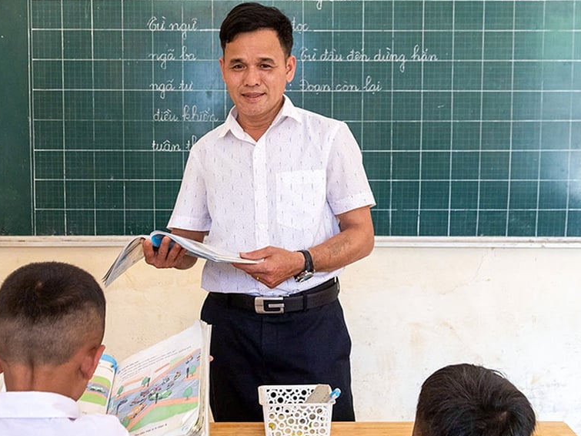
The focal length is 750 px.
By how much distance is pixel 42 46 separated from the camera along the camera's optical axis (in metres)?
2.91

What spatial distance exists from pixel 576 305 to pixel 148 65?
1.97m

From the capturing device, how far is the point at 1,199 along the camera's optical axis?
295 cm

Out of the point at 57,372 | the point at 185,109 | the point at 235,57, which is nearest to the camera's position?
the point at 57,372

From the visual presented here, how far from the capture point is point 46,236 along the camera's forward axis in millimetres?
2963

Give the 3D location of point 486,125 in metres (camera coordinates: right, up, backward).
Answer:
(0.77, 0.36, -2.99)

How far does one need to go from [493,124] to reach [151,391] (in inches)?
79.5

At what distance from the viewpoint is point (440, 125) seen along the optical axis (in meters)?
2.99

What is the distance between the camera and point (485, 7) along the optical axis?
2961 mm

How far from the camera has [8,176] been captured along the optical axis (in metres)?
2.94

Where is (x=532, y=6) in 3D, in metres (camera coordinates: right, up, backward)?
(0.94, 0.82, -2.97)

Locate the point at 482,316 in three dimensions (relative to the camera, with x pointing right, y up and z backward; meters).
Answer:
(0.78, -0.40, -3.09)

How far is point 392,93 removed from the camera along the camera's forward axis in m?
2.98

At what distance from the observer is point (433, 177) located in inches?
118

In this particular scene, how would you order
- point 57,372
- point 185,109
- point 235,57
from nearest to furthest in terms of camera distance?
point 57,372
point 235,57
point 185,109

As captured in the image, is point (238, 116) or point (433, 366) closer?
point (238, 116)

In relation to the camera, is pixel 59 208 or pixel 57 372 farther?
pixel 59 208

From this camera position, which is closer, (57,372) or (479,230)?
(57,372)

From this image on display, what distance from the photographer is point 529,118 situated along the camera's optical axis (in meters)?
3.00

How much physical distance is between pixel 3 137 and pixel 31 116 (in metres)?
0.14

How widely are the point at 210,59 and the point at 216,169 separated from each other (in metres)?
0.91

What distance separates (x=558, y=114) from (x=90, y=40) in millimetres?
1856

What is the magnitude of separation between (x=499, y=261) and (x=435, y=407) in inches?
81.6
